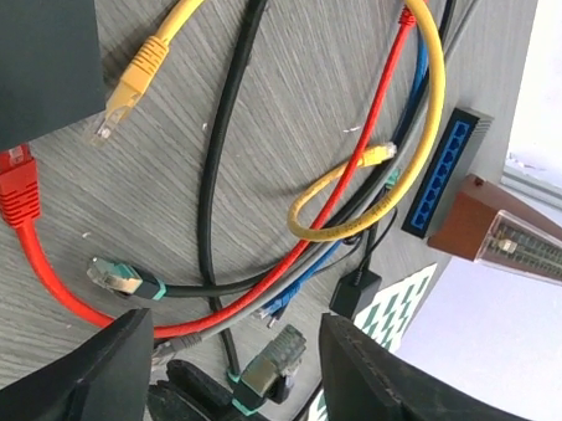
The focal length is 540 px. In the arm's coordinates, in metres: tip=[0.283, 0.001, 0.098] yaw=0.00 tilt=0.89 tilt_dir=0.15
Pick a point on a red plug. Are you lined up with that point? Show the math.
Red plug: at (11, 168)
Spot straight below the gripper: (231, 315)
Error right in the picture ~ -0.014 m
Error up in the picture ~ 0.025 m
Picture right, in the arm's axes = (cos(yaw), sin(yaw)) = (cos(0.00), sin(0.00)) = (1.000, 0.000)
Picture up, in the arm's axes = (-sin(yaw), cos(yaw)) = (0.000, 1.000)
Move = error right * picture right + error up * picture up = -0.014 * (1.000, 0.000) + 0.025 * (0.000, 1.000) = (-0.014, 0.025) m
Goal = tip + move = (0.283, 0.001) + (-0.014, 0.025) = (0.269, 0.026) m
Distance to move = sqrt((-0.014)**2 + 0.025**2) = 0.029 m
Lined up (within 0.02 m)? 0.029 >= 0.02, so no
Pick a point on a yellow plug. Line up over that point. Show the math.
Yellow plug: at (145, 62)
Spot straight below the gripper: (231, 315)
Error right in the picture ~ 0.044 m (measured in the arm's xy plane; from this camera angle, the point appears left of the landing spot)
Error up in the picture ~ 0.036 m
Picture right, in the arm's axes = (cos(yaw), sin(yaw)) = (cos(0.00), sin(0.00)) = (1.000, 0.000)
Picture up, in the arm's axes = (-sin(yaw), cos(yaw)) = (0.000, 1.000)
Move = error right * picture right + error up * picture up = 0.044 * (1.000, 0.000) + 0.036 * (0.000, 1.000) = (0.044, 0.036) m
Goal = tip + move = (0.283, 0.001) + (0.044, 0.036) = (0.327, 0.037) m
Distance to move = sqrt(0.044**2 + 0.036**2) = 0.057 m
Lined up to begin with (within 0.02 m)? 0.057 >= 0.02, so no
